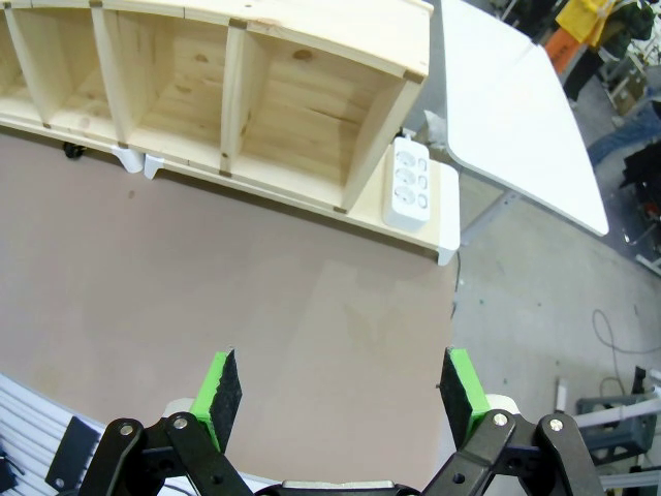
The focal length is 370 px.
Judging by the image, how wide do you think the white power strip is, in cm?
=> 7.7 centimeters
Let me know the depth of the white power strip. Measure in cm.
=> 59.5 centimeters
